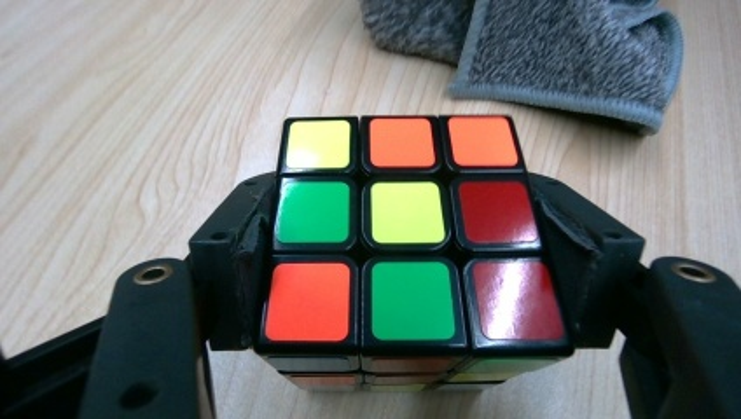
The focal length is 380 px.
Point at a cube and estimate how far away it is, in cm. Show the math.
Position in the image: (406, 213)
Edges: (268, 253), (547, 253)
Apparent size = 547 - 268 = 279 px
True size: about 6.1 cm
Distance = focal length * true size / apparent size = 380 * 6.1 / 279 = 8.3 cm
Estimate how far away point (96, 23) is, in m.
0.218
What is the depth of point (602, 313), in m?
0.076
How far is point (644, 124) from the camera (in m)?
0.149
